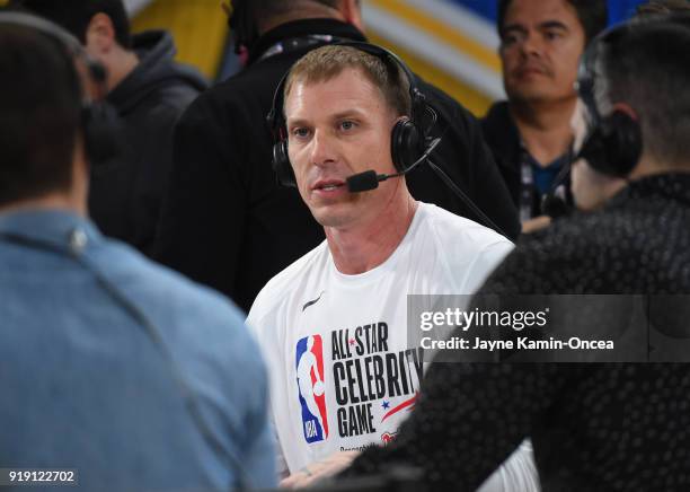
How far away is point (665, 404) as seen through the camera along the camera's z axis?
349 centimetres

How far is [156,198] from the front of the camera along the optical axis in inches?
294

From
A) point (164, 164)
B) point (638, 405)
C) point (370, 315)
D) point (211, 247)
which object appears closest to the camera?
point (638, 405)

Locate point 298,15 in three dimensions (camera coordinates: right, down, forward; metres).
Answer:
(-0.12, -0.60, 6.70)

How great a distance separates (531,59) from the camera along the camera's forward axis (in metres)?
7.91

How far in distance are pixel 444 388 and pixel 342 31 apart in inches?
125

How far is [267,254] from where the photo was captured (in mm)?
6246

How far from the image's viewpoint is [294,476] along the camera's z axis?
470 centimetres

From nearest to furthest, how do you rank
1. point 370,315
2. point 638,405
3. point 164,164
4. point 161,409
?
point 161,409 → point 638,405 → point 370,315 → point 164,164

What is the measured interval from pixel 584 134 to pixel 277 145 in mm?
1909

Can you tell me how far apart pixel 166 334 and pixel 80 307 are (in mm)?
106

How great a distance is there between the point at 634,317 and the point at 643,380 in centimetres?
10

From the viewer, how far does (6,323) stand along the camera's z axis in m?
2.87

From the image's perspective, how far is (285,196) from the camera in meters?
6.25

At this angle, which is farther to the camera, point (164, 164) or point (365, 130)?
point (164, 164)

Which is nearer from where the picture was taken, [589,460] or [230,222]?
[589,460]

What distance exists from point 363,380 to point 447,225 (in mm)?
440

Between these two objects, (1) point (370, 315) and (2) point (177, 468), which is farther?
(1) point (370, 315)

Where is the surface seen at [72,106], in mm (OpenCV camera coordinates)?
(-318, -163, 3016)

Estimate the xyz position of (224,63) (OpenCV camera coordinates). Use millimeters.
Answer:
(-486, -737, 10437)

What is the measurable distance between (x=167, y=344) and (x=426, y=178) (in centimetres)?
330

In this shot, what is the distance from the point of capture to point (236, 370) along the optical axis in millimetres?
3012

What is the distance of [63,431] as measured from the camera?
9.46 ft
